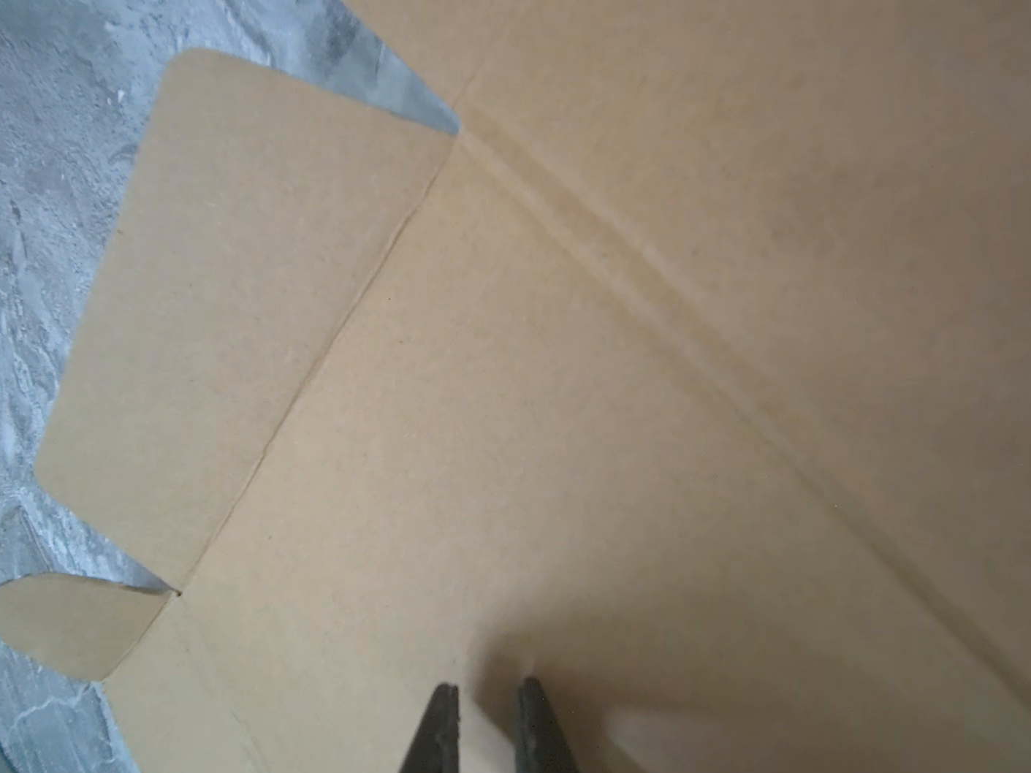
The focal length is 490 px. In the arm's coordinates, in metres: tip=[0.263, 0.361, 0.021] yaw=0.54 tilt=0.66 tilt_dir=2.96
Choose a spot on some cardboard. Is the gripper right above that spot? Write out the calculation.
Cardboard: pixel (703, 394)
Going straight down, the gripper lands at: (497, 691)
Error right in the picture: about 0.037 m
Error up in the picture: about 0.056 m
Picture right, in the arm's axes = (cos(yaw), sin(yaw)) = (cos(0.54), sin(0.54)) = (0.858, 0.514)
Picture up, in the arm's axes = (-sin(yaw), cos(yaw)) = (-0.514, 0.858)
Move = error right * picture right + error up * picture up = 0.037 * (0.858, 0.514) + 0.056 * (-0.514, 0.858) = (0.003, 0.067) m
Goal = tip + move = (0.263, 0.361) + (0.003, 0.067) = (0.266, 0.428) m
Length of the move = sqrt(0.003^2 + 0.067^2) = 0.067 m
Lined up (within 0.02 m)? 0.067 >= 0.02, so no
